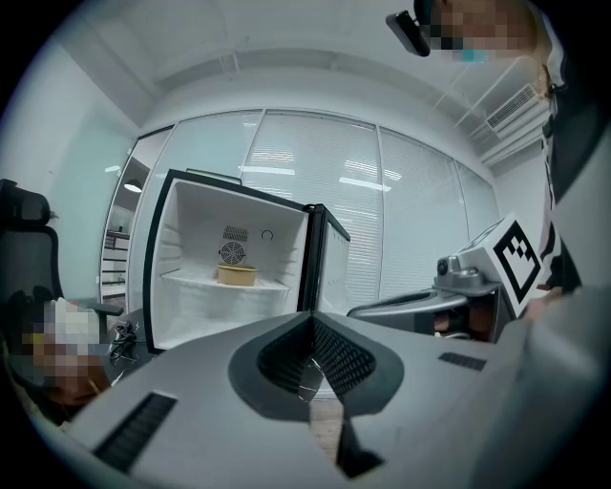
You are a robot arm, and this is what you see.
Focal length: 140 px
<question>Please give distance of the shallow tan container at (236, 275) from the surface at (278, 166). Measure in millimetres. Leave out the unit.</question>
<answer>933</answer>
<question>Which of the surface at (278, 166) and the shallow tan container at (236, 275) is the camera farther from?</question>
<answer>surface at (278, 166)</answer>
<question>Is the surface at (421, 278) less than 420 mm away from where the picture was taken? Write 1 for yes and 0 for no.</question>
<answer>0</answer>
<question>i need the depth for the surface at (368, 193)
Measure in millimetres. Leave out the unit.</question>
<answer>1017</answer>
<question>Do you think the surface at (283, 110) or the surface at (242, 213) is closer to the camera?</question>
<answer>surface at (242, 213)</answer>
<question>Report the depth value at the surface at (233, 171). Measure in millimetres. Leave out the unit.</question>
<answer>971</answer>
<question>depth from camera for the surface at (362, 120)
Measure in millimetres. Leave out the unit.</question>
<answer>1107</answer>
